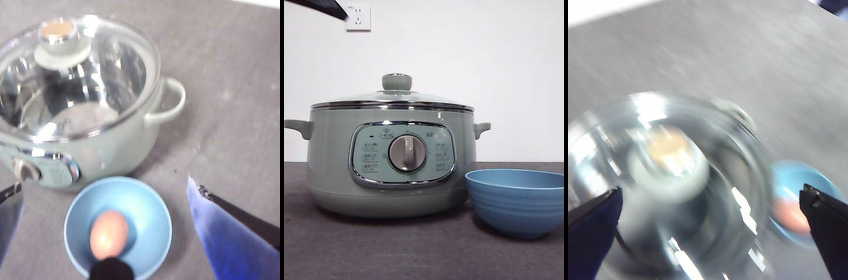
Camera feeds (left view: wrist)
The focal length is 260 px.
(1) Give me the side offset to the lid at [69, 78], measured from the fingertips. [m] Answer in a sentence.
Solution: I need to move sideways to line up with the lid at [69, 78], and the move is 0.065 m to the left.
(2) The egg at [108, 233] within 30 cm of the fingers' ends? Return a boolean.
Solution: True
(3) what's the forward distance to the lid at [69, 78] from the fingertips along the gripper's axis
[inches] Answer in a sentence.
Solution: Moving straight along its axis, the tool tip reaches the level of the lid at [69, 78] after 13.9 in.
